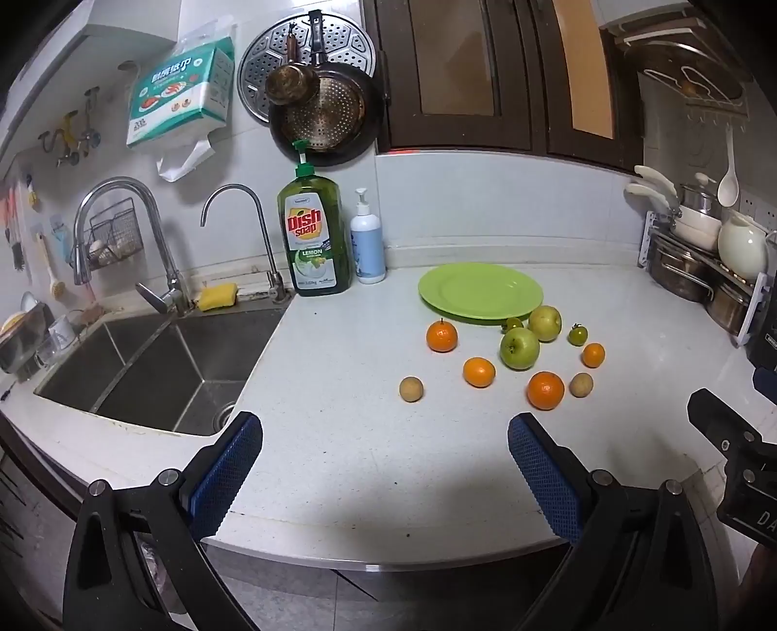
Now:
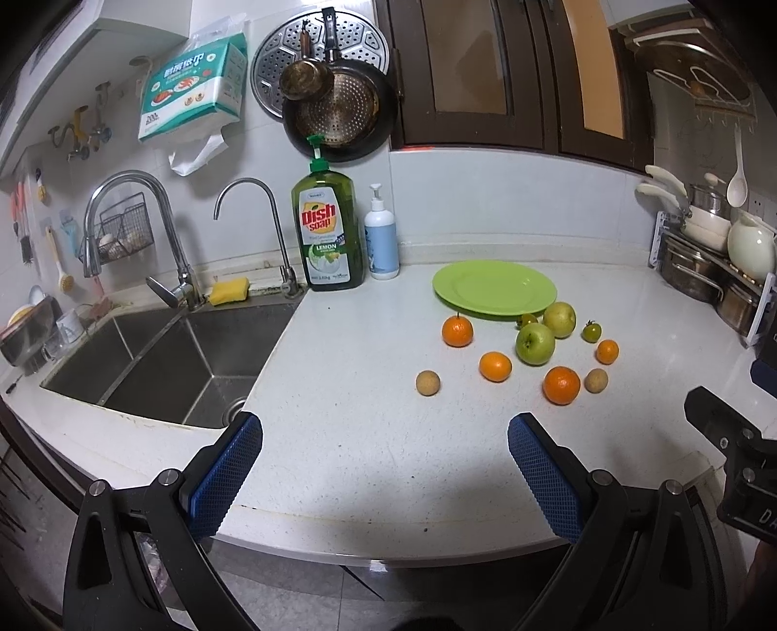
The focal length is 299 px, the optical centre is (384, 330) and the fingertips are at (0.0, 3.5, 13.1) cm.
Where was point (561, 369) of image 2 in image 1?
[544, 374]
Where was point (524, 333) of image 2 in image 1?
[508, 338]
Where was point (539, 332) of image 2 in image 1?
[523, 336]
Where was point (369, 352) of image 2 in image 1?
[354, 358]
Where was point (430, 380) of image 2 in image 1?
[414, 386]
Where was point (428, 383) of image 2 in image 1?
[411, 390]
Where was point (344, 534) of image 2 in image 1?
[328, 539]
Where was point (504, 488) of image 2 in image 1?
[486, 494]
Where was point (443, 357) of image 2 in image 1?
[426, 362]
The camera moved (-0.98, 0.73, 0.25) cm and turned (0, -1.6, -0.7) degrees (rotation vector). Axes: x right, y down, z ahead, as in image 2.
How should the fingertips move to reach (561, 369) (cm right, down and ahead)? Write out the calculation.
Match in image 1: (544, 374)
Lens distortion: too large to triangulate
Depth by eye ≈ 27.3 cm
Right of the camera ≈ 18.5 cm
Down from the camera ≈ 4.1 cm
From the fingertips = (right, down, depth) - fingertips = (18.5, 4.1, 27.3) - (0.0, 3.5, 13.1) = (18.5, 0.6, 14.2) cm
Between the fingers? no
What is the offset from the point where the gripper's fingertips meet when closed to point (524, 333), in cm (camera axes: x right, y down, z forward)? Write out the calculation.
Match in image 1: (508, 338)
Lens distortion: small
With the camera's turn undone = (508, 338) rotated by (0, 1.6, 0.7) degrees = (518, 340)
Disparity in y = 340 - 333 = 7 px, too small to triangulate
Depth by eye ≈ 32.8 cm
Right of the camera ≈ 16.6 cm
Down from the camera ≈ 0.4 cm
From the fingertips = (right, down, depth) - fingertips = (16.6, 0.4, 32.8) - (0.0, 3.5, 13.1) = (16.6, -3.1, 19.7) cm
Between the fingers? no
